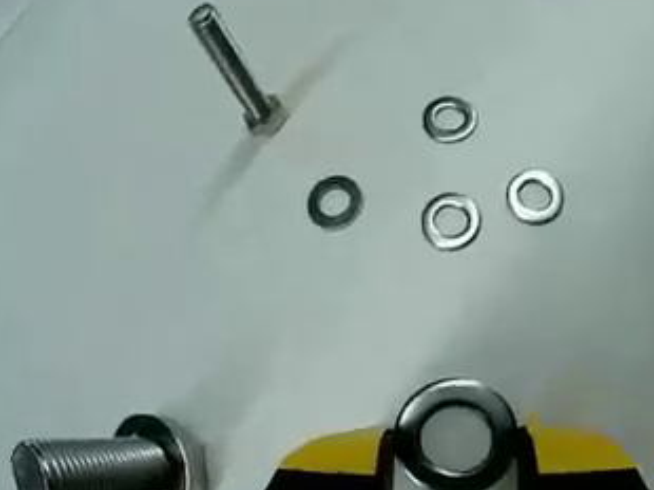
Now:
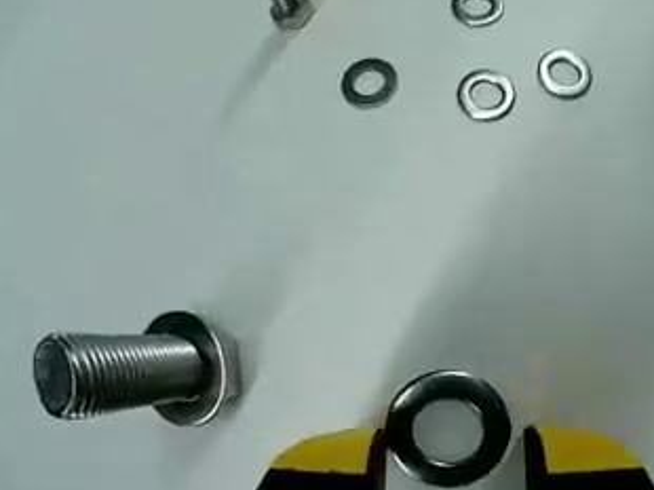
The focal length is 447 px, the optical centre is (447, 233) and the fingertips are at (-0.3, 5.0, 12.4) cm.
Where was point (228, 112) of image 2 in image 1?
[200, 218]
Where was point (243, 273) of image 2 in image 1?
[211, 378]
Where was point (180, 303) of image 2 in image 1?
[149, 406]
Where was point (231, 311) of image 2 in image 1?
[197, 414]
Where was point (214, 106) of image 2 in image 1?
[187, 211]
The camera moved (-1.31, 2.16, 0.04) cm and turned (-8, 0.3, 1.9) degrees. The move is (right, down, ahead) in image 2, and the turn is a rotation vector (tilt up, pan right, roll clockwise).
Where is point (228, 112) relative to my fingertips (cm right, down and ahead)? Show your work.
Same point in image 1: (200, 218)
Lens distortion: too large to triangulate
Estimated depth ≈ 14.6 cm
Right of the camera ≈ -8.0 cm
Down from the camera ≈ -4.4 cm
Offset = (right, down, depth) − fingertips = (-8.0, -4.4, 14.6) − (-0.3, 5.0, 12.4) = (-7.7, -9.4, 2.2) cm
Would the fingertips close on that exact spot? no
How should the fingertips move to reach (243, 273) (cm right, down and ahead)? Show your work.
Same point in image 1: (211, 378)
Lens distortion: too large to triangulate
Estimated depth ≈ 13.4 cm
Right of the camera ≈ -6.6 cm
Down from the camera ≈ 1.3 cm
Offset = (right, down, depth) − fingertips = (-6.6, 1.3, 13.4) − (-0.3, 5.0, 12.4) = (-6.3, -3.7, 1.0) cm
Would the fingertips close on that exact spot? no
